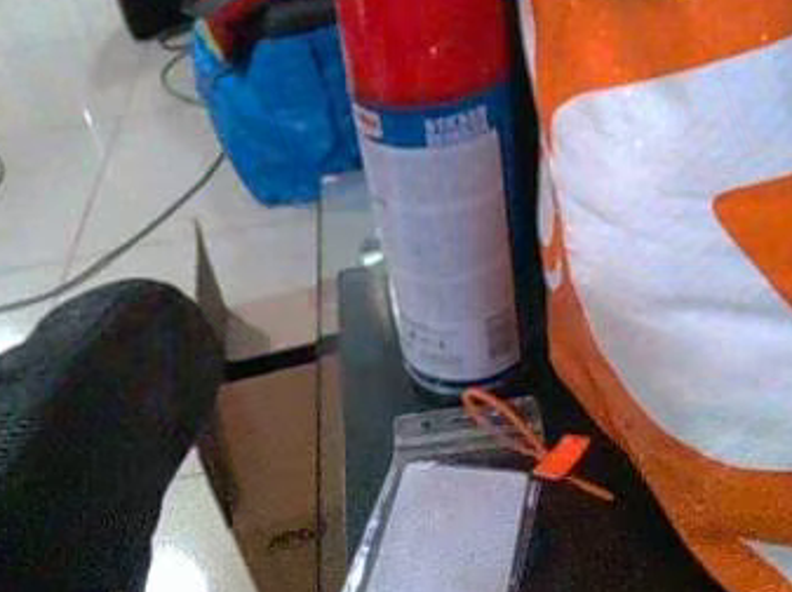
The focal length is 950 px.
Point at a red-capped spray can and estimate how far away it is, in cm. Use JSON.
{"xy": [424, 17], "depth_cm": 31.6}
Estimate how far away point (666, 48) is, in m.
0.221
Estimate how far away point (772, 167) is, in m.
0.218
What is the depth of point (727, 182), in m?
0.225
